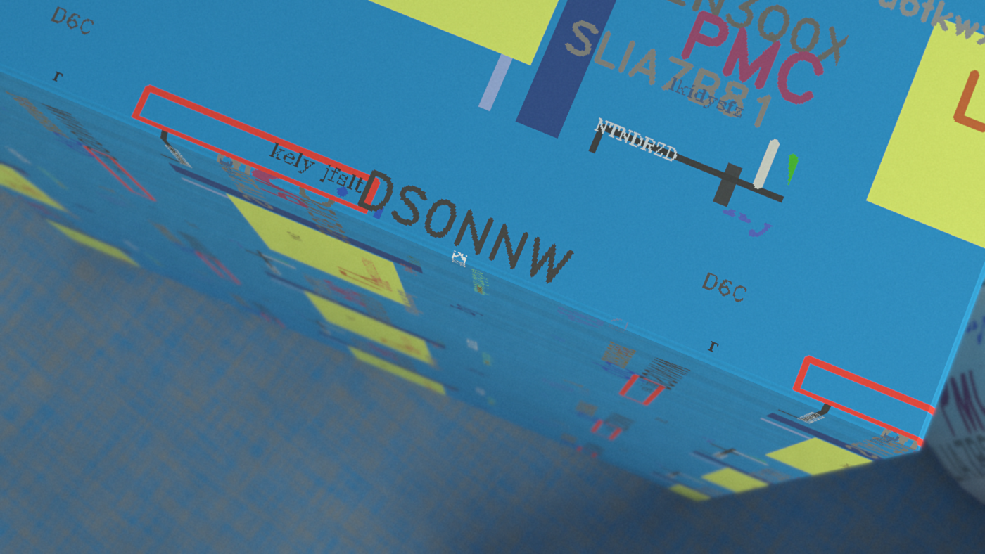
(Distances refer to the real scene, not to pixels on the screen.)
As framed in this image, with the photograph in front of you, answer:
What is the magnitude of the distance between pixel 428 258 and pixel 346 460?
207 mm

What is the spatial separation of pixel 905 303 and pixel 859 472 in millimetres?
217

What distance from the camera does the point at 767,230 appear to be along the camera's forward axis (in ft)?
0.603

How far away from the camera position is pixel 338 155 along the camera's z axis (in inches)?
7.30

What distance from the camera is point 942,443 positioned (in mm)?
373

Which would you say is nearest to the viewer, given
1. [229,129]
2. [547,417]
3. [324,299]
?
[229,129]

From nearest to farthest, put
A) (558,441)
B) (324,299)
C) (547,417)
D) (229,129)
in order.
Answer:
(229,129)
(324,299)
(547,417)
(558,441)

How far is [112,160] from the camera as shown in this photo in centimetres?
22.4

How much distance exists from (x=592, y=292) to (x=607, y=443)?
158 mm

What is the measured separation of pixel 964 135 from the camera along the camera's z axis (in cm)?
18.5

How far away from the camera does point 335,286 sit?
0.262 meters

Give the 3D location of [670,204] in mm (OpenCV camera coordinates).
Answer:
(20, -8, 184)

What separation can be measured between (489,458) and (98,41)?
0.220 m

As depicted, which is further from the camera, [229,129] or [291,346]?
[291,346]

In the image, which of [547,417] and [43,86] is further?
[547,417]

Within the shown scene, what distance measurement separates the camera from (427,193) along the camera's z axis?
18.5 centimetres

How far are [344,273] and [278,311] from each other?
11.8 cm

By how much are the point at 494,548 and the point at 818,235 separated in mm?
219

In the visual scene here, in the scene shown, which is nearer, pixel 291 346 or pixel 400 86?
pixel 400 86

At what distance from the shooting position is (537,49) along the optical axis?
0.615 ft

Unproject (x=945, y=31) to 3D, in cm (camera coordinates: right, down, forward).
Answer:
(5.2, -2.8, 18.7)

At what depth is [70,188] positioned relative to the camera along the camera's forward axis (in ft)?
0.930

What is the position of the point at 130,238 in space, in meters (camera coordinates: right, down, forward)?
(-0.074, -0.008, 0.333)
